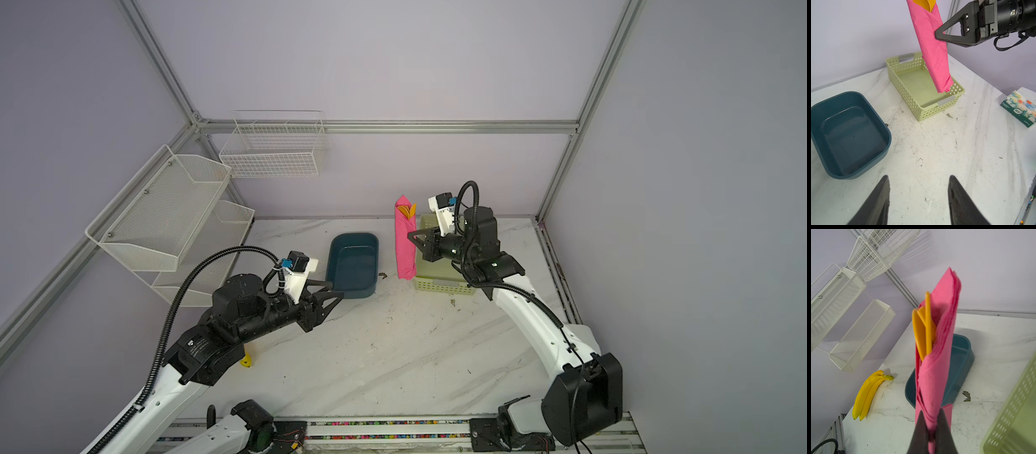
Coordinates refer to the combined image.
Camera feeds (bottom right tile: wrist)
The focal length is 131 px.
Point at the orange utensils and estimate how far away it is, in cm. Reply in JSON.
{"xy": [923, 329], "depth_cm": 8.0}
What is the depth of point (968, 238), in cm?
34.2
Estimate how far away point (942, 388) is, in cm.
7.3
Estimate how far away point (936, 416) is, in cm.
7.1
